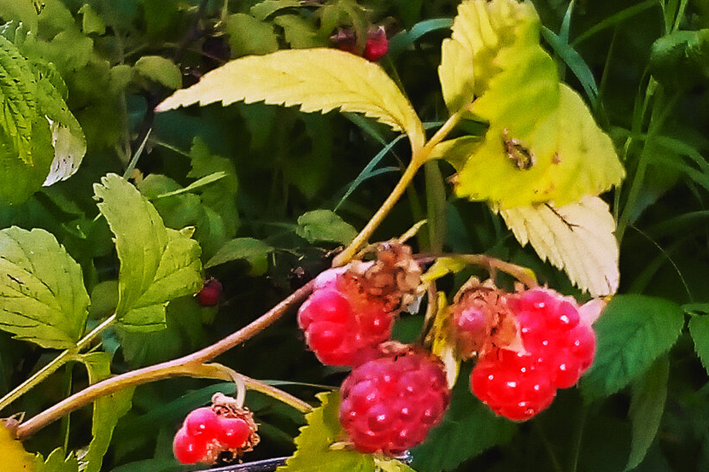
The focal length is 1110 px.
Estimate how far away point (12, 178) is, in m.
0.218
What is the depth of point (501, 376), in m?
0.174
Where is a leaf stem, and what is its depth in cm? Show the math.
Location: (169, 370)
Opposite edges: (15, 434), (311, 290)
Size in the image = sqrt((311 - 15)**2 + (434 - 290)**2) = 329 px
Physical size ~ 5.3 cm
Depth = focal length * physical size / size in the image = 1110 * 5.3 / 329 = 17.9 cm
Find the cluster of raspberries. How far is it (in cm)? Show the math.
Location: (520, 346)
Opposite edges: (448, 314), (582, 373)
Size in the image = sqrt((582 - 448)**2 + (373 - 314)**2) = 146 px
Physical size ~ 2.3 cm
Depth = focal length * physical size / size in the image = 1110 * 2.3 / 146 = 17.5 cm
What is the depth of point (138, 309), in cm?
19.8
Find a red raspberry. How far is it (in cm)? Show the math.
Location: (393, 400)
Opposite edges: (349, 439), (439, 361)
Size in the image = sqrt((439 - 349)**2 + (439 - 361)**2) = 119 px
Physical size ~ 1.8 cm
Depth = focal length * physical size / size in the image = 1110 * 1.8 / 119 = 16.8 cm
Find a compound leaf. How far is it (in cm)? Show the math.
Location: (307, 85)
Opposite edges: (166, 98), (403, 95)
Size in the image = sqrt((403 - 166)**2 + (98 - 95)**2) = 237 px
Physical size ~ 3.6 cm
Depth = focal length * physical size / size in the image = 1110 * 3.6 / 237 = 16.9 cm
